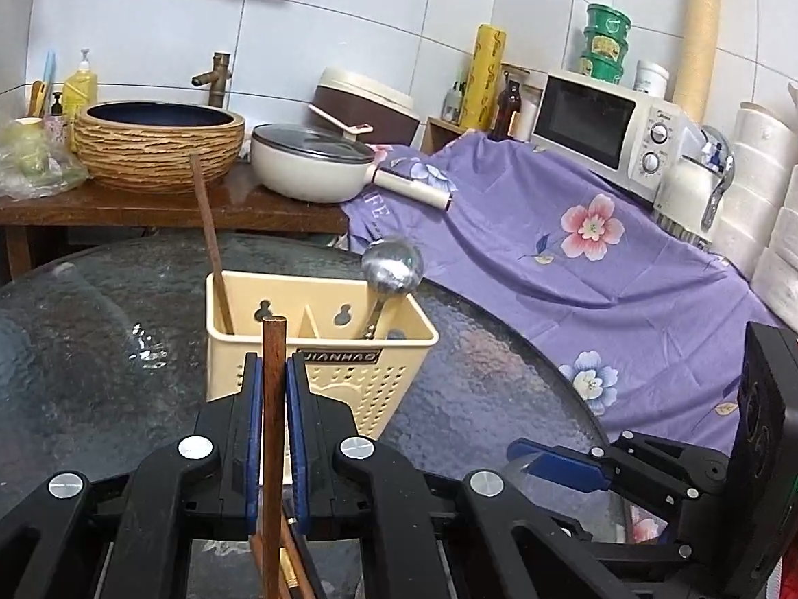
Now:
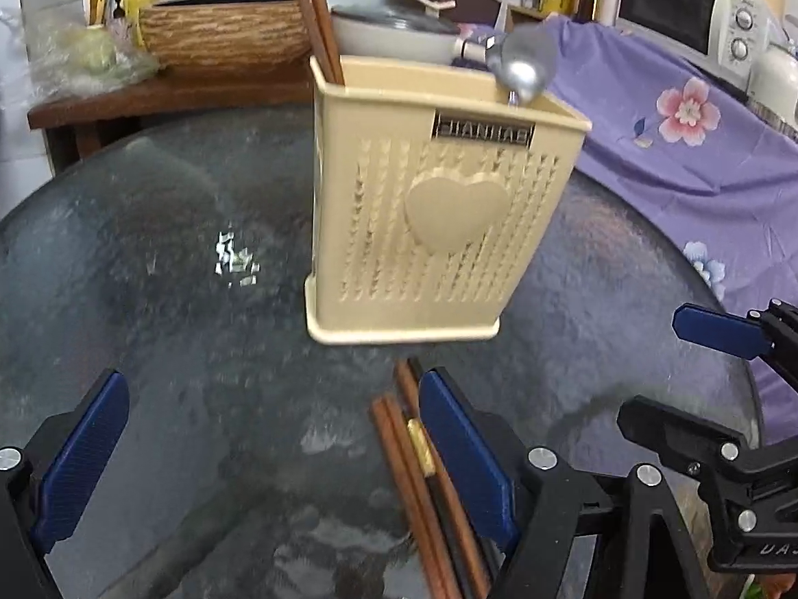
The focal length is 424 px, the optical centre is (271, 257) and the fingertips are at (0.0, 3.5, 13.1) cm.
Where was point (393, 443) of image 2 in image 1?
[265, 570]
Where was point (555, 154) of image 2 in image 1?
[401, 365]
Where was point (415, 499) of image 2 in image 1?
out of view
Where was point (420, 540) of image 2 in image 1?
out of view
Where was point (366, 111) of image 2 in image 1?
[241, 348]
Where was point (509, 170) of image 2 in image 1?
[359, 377]
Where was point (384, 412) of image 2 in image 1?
[260, 543]
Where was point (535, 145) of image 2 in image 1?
[382, 361]
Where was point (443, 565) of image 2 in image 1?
out of view
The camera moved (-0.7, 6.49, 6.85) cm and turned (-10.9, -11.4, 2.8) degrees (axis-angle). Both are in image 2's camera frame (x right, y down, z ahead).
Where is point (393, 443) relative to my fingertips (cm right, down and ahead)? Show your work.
In image 1: (265, 570)
Lens distortion: too large to triangulate
Depth ≈ 19.3 cm
Right of the camera ≈ 6.2 cm
Down from the camera ≈ 9.4 cm
From the fingertips = (right, down, depth) - fingertips = (6.2, 9.4, 19.3) - (0.0, 3.5, 13.1) = (6.2, 5.9, 6.2) cm
If I closed now, would that point be between the fingertips? no
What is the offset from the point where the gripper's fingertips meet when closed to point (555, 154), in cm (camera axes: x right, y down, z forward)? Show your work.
In image 1: (401, 365)
Lens distortion: too large to triangulate
Depth ≈ 16.9 cm
Right of the camera ≈ 13.9 cm
Down from the camera ≈ -5.0 cm
From the fingertips = (right, down, depth) - fingertips = (13.9, -5.0, 16.9) - (0.0, 3.5, 13.1) = (13.9, -8.5, 3.8) cm
If I closed now, would that point be between the fingertips? no
